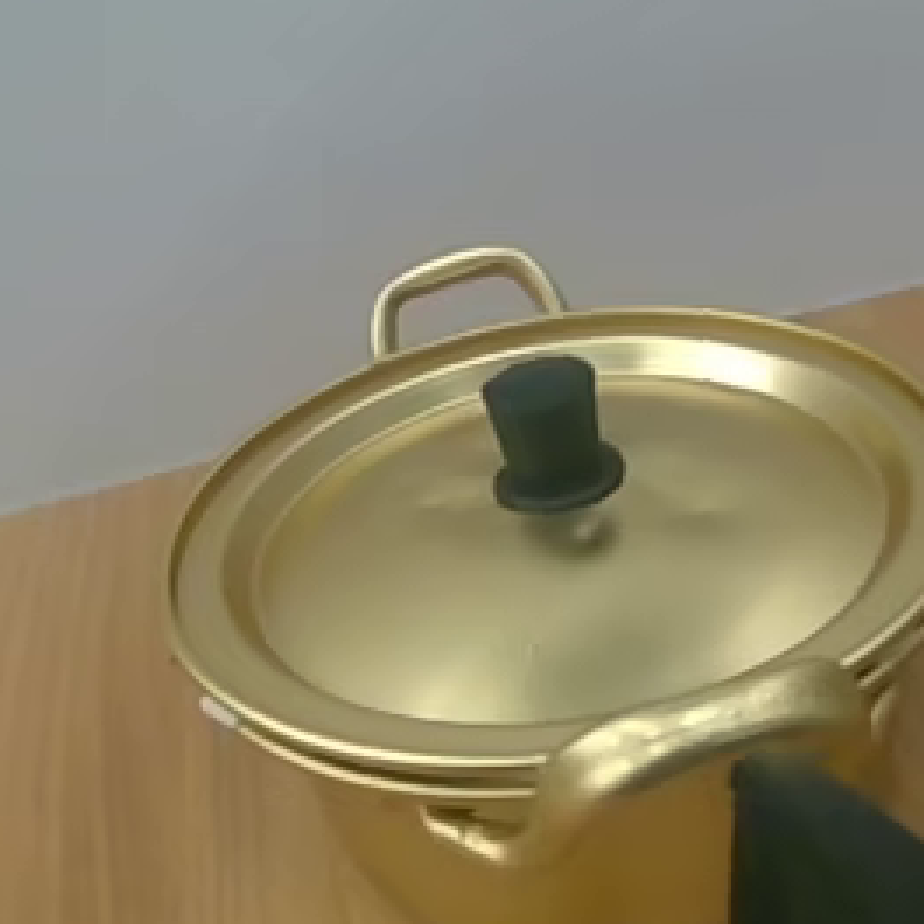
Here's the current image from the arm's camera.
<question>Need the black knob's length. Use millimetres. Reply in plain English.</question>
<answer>Looks like 31 mm.</answer>
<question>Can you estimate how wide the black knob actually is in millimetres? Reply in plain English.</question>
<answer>It's about 21 mm across.</answer>
